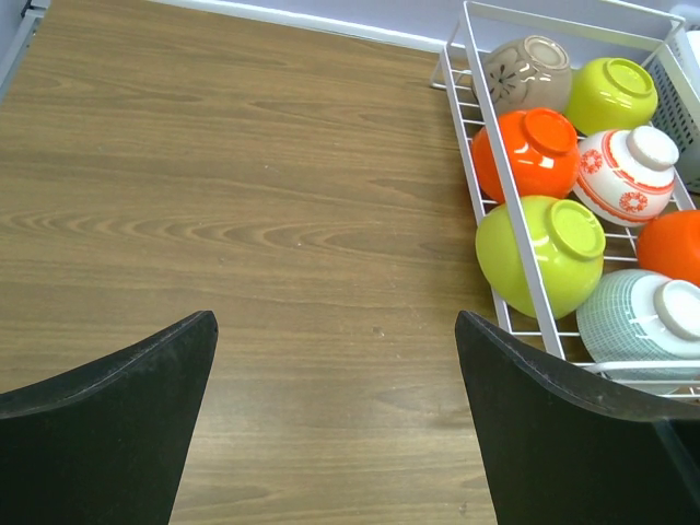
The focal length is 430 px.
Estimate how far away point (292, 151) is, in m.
0.45
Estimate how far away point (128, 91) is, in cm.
44.1
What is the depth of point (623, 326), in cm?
34.0
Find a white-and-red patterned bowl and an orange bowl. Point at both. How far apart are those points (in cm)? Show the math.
White-and-red patterned bowl: pixel (626, 179), depth ~ 41.1 cm
Orange bowl: pixel (540, 139), depth ~ 38.4 cm
Gap across the image ~ 10.0 cm
Depth gap = 41.1 - 38.4 = 2.7 cm
Straight-line distance = sqrt(gap across the image**2 + depth gap**2) = sqrt(10.0**2 + 2.7**2) = 10.4 cm
